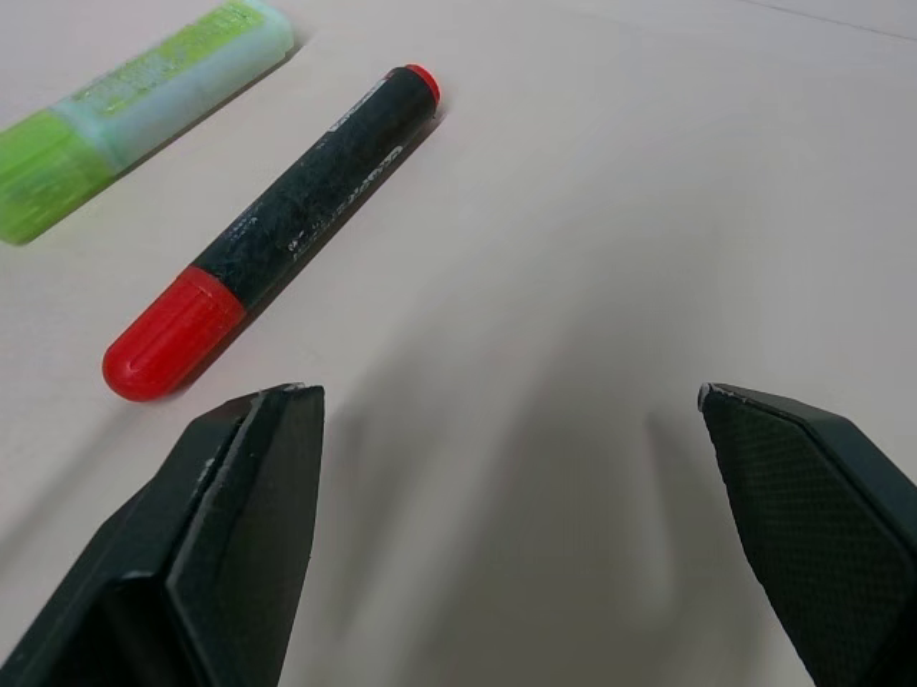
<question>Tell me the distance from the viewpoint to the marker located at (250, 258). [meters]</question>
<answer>Around 0.128 meters.</answer>
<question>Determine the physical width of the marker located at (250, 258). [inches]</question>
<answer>Around 0.6 inches.</answer>
